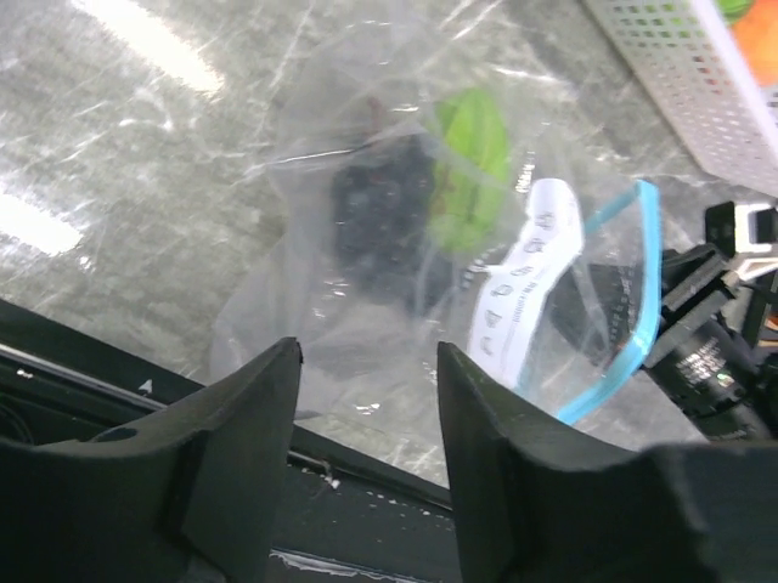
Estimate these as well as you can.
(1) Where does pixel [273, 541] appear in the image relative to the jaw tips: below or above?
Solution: below
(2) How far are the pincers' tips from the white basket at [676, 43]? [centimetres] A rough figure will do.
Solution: ~28 cm
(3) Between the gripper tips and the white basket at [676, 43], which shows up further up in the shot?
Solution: the white basket at [676, 43]
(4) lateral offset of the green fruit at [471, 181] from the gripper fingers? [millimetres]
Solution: right by 57 mm
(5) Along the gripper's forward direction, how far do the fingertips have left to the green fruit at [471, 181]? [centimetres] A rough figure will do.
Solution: ~17 cm
